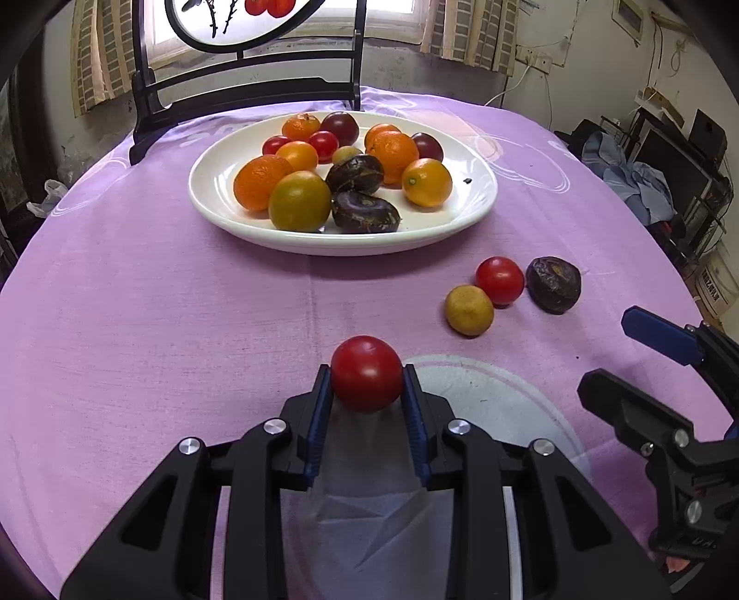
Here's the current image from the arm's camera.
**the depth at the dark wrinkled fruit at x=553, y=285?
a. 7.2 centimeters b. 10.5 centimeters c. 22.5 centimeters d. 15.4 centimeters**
d. 15.4 centimeters

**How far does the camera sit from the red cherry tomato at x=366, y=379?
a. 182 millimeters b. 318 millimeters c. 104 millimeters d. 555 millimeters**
c. 104 millimeters

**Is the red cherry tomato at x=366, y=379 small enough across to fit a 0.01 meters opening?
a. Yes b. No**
b. No

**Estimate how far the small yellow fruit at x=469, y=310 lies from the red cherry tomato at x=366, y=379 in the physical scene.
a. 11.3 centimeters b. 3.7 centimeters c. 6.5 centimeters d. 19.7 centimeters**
c. 6.5 centimeters

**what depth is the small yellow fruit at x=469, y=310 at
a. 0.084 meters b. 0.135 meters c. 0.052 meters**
b. 0.135 meters

